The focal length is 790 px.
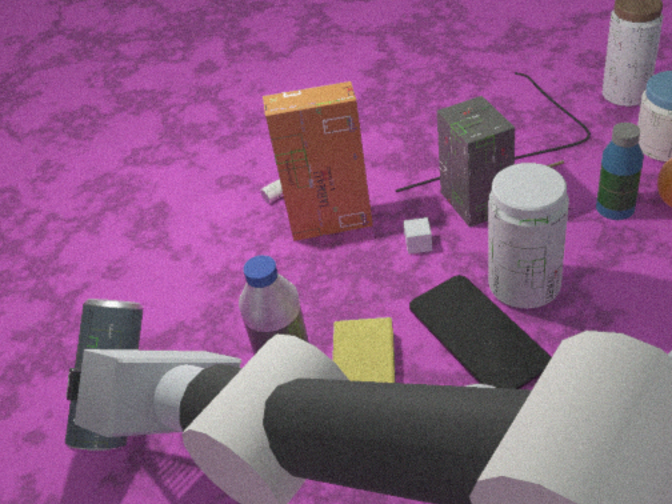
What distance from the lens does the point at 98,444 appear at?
2.373 ft

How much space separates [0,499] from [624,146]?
2.379ft

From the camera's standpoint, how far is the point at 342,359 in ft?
2.621

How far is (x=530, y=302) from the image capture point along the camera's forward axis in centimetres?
83.1

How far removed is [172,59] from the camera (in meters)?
1.331

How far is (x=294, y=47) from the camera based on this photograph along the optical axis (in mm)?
1314

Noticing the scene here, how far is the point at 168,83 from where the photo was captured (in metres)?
1.276

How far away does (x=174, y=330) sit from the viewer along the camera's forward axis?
2.927 ft

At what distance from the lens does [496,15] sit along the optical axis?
1.315 m

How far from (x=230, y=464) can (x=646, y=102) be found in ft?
2.324

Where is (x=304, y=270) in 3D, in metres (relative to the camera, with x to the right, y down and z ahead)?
(-0.036, 0.021, 0.933)

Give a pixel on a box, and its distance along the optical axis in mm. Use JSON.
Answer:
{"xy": [472, 155], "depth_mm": 874}

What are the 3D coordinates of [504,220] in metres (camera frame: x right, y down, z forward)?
(0.166, -0.031, 0.766)
